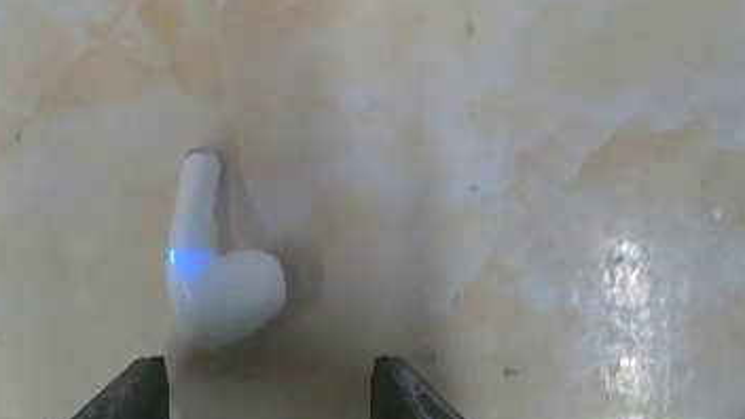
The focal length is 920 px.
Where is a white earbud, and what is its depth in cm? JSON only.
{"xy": [229, 290], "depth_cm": 15.0}
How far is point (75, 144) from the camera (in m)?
0.16
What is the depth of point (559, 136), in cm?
15.0
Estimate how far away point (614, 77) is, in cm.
14.9
